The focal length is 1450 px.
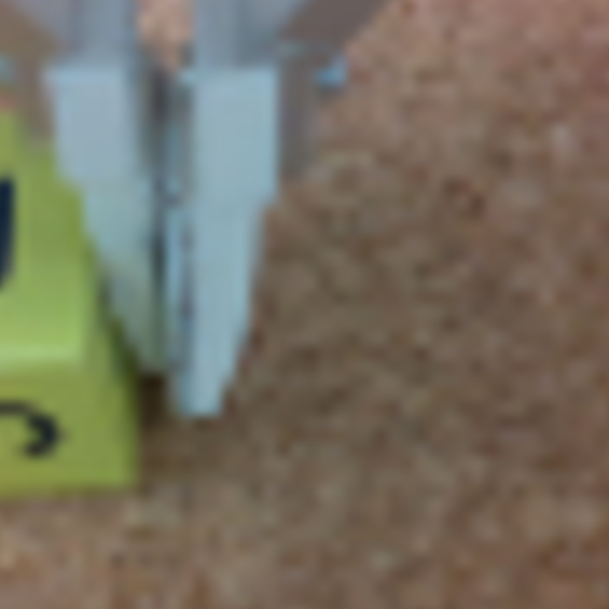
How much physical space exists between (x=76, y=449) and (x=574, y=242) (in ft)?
0.241

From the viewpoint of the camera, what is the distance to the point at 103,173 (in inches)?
8.37

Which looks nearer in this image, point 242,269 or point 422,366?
point 422,366

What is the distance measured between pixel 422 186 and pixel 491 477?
4.4 centimetres

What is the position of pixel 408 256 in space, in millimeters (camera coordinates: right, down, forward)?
(14, -7, 198)

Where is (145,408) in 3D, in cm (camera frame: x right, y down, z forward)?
(-2.1, 1.4, 18.8)

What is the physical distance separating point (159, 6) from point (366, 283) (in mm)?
58

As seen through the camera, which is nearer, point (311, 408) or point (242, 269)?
point (311, 408)

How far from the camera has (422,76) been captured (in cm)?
21.3

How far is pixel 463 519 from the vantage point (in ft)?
0.588

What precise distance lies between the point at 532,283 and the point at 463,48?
0.134ft

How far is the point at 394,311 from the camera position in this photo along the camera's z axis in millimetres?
194

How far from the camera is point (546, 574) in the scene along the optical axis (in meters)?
0.176

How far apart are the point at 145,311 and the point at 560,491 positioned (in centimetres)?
8.5

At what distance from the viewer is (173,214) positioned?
230 millimetres

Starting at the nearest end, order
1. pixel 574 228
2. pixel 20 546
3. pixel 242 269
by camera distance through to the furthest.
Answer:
pixel 20 546 → pixel 574 228 → pixel 242 269

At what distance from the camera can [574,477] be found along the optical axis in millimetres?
181

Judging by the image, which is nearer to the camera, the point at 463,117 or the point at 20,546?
the point at 20,546

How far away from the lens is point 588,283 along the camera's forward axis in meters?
0.195

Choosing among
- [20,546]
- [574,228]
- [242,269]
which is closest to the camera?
[20,546]

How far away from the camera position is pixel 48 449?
0.171 m

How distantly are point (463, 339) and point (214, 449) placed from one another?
0.117 feet

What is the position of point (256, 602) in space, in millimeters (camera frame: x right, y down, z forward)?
(-6, 36, 175)
